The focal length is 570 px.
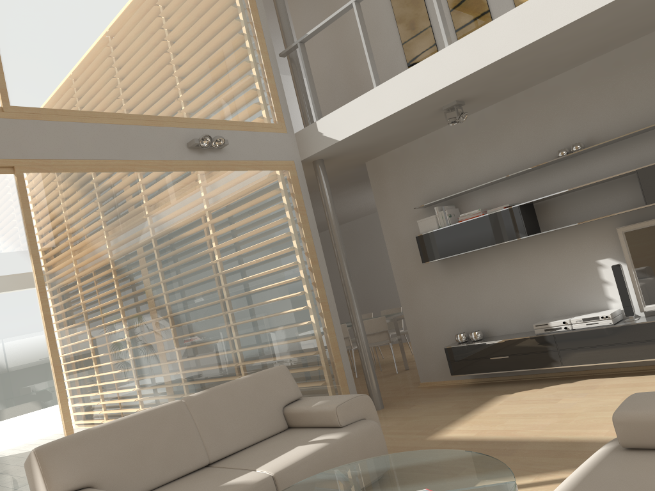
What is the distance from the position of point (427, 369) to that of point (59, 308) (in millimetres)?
4023

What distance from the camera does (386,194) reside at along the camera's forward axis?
6.60 m

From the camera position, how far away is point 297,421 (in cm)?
386

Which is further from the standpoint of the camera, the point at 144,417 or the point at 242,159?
the point at 242,159

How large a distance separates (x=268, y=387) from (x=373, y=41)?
4.29 meters

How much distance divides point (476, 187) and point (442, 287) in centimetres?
123

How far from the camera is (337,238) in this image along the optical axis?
5991 mm

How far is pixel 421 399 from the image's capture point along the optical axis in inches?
230

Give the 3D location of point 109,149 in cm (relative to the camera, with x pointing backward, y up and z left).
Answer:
(-449, 76, 173)

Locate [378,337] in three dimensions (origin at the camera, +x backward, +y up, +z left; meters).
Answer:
(-7.97, -1.30, -0.72)

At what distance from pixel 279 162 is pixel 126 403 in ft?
9.00

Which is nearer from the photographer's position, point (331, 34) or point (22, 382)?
point (22, 382)

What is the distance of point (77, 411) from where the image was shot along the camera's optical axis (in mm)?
3880

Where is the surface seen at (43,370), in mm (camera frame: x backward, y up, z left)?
(-3819, -842, 1910)

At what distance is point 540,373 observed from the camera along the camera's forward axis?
552 centimetres

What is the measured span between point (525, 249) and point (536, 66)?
1.73m

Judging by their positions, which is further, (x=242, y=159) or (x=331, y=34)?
(x=331, y=34)

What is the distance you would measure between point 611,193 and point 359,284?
755 centimetres

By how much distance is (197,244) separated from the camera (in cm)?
485

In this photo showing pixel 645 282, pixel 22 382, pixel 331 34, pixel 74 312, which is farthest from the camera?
pixel 331 34

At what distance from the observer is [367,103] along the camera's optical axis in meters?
5.26

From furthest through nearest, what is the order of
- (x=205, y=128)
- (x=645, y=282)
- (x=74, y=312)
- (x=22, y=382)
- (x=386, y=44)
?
(x=386, y=44)
(x=205, y=128)
(x=645, y=282)
(x=74, y=312)
(x=22, y=382)

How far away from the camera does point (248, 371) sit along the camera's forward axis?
16.1ft
